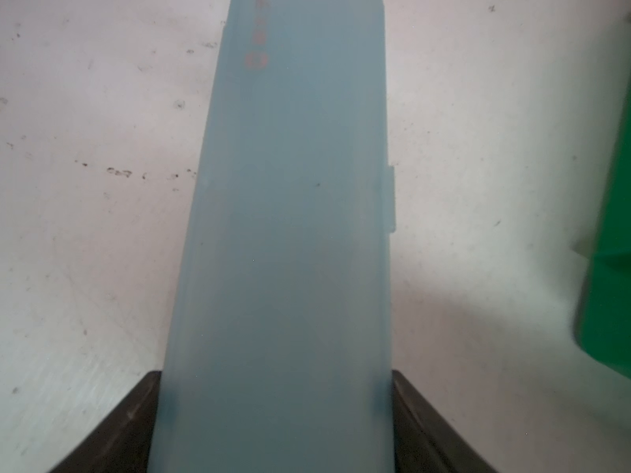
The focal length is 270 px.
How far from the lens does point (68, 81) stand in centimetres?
11.7

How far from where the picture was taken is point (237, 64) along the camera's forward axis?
4.76 inches

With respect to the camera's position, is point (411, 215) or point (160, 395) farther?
point (411, 215)

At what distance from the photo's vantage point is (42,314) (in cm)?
9.4

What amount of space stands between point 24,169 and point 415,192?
0.18m

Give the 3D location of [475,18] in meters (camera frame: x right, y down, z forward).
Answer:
(0.093, -0.120, 0.170)

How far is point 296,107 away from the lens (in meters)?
0.12

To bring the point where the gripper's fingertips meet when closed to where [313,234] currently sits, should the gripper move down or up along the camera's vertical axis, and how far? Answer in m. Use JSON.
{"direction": "up", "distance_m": 0.052}

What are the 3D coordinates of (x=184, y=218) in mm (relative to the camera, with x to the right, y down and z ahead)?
(-60, -8, 114)

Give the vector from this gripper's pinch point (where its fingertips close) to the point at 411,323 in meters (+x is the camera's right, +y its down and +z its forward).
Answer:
(0.054, -0.015, 0.030)

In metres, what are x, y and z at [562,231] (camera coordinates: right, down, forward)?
(0.118, -0.002, 0.146)

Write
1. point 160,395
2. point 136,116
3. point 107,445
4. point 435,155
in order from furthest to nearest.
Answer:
point 435,155 → point 136,116 → point 160,395 → point 107,445

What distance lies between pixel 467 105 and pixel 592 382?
133 millimetres

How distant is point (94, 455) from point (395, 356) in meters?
0.11

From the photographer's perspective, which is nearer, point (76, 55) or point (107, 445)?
point (107, 445)

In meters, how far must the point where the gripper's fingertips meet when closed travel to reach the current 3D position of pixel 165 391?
0.04

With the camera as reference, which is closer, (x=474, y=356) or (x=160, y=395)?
(x=160, y=395)

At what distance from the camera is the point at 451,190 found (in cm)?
14.1

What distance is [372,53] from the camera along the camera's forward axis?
0.14 metres

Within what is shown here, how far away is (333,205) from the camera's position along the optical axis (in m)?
0.12

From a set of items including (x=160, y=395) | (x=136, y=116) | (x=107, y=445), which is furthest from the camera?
(x=136, y=116)

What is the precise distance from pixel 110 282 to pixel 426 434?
0.12 m

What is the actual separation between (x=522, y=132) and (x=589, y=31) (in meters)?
0.09

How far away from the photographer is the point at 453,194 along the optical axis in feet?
0.46

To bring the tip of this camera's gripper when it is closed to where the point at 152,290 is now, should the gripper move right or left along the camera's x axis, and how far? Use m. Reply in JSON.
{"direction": "left", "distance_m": 0.058}

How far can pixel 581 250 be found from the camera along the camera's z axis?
0.477 feet

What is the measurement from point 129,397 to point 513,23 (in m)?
0.26
